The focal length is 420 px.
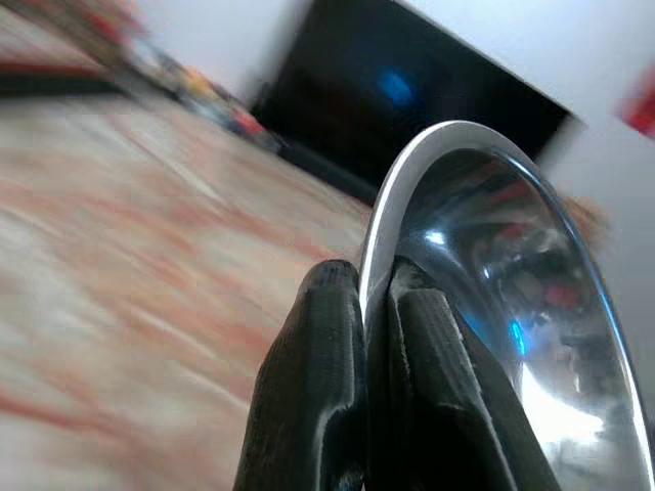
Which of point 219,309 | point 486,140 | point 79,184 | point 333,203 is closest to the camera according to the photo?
point 486,140

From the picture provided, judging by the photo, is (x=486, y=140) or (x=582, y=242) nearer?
(x=486, y=140)

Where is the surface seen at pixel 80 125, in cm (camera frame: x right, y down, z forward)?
(-27.6, -13.3, 45.7)

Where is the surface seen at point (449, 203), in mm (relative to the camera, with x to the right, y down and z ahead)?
(46, -16, 160)

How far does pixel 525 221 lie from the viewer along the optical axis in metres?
0.181

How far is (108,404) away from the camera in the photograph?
0.669 ft

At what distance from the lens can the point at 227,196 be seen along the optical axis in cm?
50.9

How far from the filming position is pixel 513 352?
0.191 m

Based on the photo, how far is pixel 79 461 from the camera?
176 millimetres

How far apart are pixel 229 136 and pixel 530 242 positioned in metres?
0.662

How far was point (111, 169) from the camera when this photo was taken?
0.408 m

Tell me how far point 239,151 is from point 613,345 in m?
0.635

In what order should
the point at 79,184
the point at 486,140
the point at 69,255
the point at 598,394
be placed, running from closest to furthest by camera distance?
the point at 486,140, the point at 598,394, the point at 69,255, the point at 79,184

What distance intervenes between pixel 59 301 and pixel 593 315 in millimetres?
282

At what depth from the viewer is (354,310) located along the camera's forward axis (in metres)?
0.071

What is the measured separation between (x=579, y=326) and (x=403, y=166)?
0.143 meters

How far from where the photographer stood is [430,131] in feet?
0.397

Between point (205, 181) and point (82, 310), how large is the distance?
293 millimetres

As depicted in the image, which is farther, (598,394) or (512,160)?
(598,394)

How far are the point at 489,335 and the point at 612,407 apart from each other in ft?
0.195

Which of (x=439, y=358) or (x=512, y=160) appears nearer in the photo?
(x=439, y=358)

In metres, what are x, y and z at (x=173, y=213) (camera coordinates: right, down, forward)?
(-0.152, -0.031, 0.402)

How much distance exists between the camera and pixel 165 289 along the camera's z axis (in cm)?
29.9
